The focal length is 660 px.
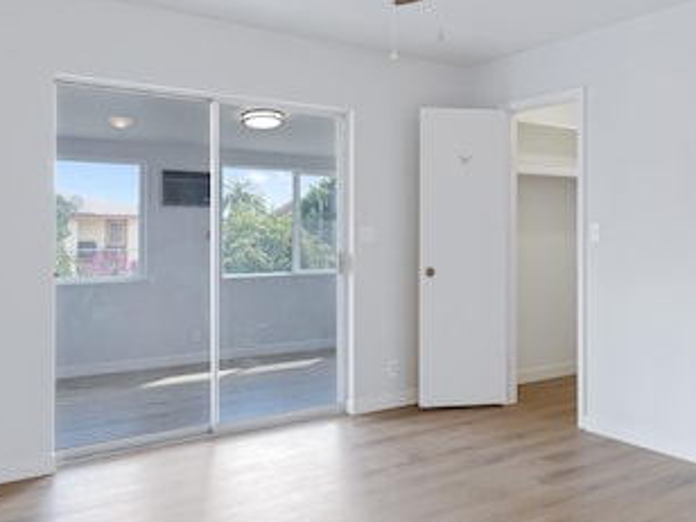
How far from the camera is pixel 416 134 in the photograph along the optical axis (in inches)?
199

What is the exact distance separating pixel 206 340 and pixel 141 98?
1.56 metres

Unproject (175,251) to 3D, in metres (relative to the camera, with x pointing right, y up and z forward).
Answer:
(-1.08, 0.07, 4.18)

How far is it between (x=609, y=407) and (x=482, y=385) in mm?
968

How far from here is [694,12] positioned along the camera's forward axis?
12.1 feet

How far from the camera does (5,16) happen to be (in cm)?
348

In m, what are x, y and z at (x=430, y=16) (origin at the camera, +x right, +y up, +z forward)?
(0.51, 1.52, 4.02)

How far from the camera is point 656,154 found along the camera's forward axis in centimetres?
395

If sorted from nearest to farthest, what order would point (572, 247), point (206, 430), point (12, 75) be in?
point (12, 75), point (206, 430), point (572, 247)

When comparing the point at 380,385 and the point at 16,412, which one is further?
the point at 380,385

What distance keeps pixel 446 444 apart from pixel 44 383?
234 centimetres

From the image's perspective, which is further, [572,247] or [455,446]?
[572,247]

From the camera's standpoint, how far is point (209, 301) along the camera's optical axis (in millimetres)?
4290

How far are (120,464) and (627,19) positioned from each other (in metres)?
4.01

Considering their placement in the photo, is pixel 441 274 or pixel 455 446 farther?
pixel 441 274

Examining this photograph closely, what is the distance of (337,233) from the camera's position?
190 inches

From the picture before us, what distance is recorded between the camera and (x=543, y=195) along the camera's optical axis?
595 centimetres

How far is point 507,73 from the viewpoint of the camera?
16.3ft

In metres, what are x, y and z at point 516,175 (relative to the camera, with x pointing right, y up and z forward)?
(1.33, 0.68, 5.14)

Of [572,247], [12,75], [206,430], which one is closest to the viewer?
[12,75]

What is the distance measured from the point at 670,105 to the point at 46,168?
3.59 metres

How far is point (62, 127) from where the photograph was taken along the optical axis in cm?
381

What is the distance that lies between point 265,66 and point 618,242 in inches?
101
